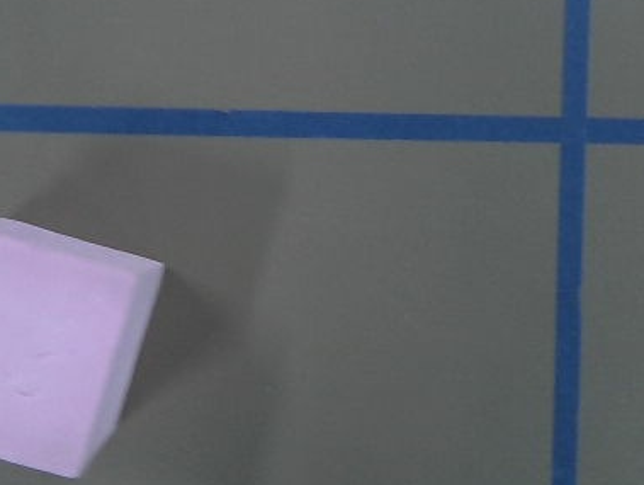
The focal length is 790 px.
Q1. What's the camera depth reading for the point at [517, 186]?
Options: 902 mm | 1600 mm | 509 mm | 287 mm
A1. 287 mm

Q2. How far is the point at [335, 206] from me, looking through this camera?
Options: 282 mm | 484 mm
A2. 282 mm

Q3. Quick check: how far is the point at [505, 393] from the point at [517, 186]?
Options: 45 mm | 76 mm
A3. 76 mm

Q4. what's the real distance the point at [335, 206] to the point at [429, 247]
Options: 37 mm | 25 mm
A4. 37 mm

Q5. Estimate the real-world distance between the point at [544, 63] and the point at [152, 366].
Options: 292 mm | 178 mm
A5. 178 mm

